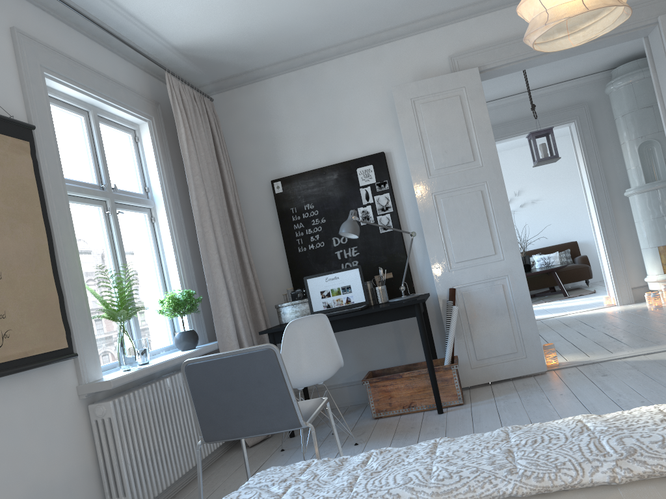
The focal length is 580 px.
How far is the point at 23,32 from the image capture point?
2884mm

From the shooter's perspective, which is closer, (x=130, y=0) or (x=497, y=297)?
(x=130, y=0)

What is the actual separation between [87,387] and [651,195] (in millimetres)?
6130

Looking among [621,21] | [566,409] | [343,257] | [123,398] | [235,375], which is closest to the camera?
[621,21]

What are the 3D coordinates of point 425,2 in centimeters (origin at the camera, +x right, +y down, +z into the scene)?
(67, -186, 415)

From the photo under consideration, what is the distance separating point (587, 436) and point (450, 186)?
11.3 ft

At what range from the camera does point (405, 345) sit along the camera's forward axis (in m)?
4.54

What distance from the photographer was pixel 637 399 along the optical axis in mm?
3179

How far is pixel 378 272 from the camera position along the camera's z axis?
452cm

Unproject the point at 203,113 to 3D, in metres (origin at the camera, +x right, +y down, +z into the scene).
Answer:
(-1.00, -1.14, 4.48)

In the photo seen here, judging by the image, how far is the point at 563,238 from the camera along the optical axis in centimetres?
1089

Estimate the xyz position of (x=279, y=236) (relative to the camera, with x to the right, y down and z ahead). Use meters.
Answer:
(-0.44, -0.19, 4.75)

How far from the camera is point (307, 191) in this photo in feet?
15.2

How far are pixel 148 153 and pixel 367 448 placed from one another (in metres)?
2.45

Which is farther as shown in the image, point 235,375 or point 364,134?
point 364,134

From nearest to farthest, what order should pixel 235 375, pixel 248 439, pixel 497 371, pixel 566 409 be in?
1. pixel 235 375
2. pixel 566 409
3. pixel 248 439
4. pixel 497 371

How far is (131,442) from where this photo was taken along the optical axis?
281cm

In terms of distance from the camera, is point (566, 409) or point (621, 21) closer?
point (621, 21)

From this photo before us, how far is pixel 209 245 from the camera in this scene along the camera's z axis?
13.2 ft

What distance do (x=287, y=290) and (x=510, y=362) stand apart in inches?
68.9

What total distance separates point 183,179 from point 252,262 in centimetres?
84

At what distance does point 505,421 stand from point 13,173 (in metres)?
2.84

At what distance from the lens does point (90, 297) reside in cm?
318
